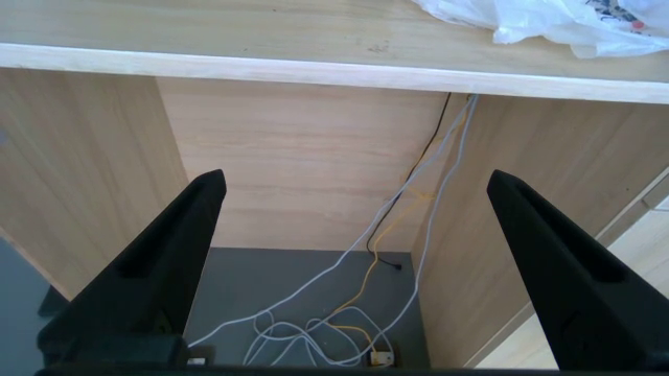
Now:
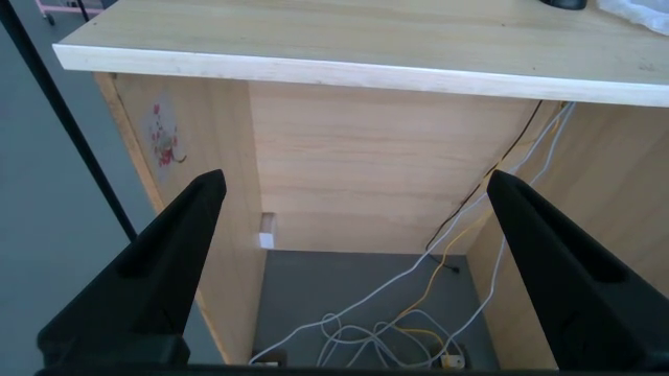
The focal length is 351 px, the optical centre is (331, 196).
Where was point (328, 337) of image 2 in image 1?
[258, 334]
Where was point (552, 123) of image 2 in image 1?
[460, 117]
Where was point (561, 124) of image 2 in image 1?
[468, 118]
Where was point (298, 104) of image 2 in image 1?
[208, 101]
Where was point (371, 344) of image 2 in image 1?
[301, 340]
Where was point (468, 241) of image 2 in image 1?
[409, 239]
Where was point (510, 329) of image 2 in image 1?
[436, 327]
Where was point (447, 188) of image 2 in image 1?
[376, 184]
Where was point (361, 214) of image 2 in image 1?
[295, 210]
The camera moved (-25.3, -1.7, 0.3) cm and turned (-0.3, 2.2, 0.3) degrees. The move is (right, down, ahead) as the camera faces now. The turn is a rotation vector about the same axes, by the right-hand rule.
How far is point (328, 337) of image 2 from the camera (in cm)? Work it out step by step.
Same point in image 1: (258, 334)
Lens distortion: small
With the camera's turn undone = (258, 334) rotated by (0.3, -2.2, -0.3) degrees = (245, 333)
Parallax in x = 245 − 328 = -83 px
Pixels from centre = 245 − 331 = -86 px
Depth = (focal length × move right − pixels from centre × move ahead) / parallax = (351 × (-25.3) − (-86) × 0.3) / (-83) = (-8880.3 − (-25.8)) / (-83) = -8854.5 / (-83) = 106.7 cm
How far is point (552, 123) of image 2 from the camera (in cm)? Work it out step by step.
Same point in image 1: (460, 117)
Lens distortion: small
With the camera's turn undone = (460, 117) rotated by (0.3, -2.2, -0.3) degrees = (445, 115)
Parallax in x = 445 − 552 = -107 px
Pixels from centre = 445 − 331 = 114 px
Depth = (focal length × move right − pixels from centre × move ahead) / parallax = (351 × (-25.3) − 114 × 0.3) / (-107) = (-8880.3 − 34.2) / (-107) = -8914.5 / (-107) = 83.3 cm
